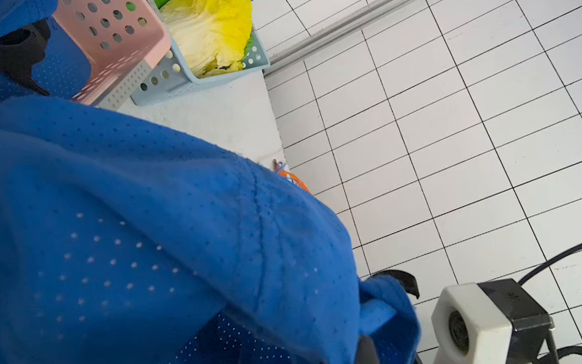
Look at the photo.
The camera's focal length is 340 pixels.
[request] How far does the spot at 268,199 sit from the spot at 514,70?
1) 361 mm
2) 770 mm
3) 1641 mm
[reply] 2)
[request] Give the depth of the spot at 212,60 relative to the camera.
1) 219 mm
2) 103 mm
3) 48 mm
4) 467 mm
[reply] 4)
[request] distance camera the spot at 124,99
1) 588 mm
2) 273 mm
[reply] 2)
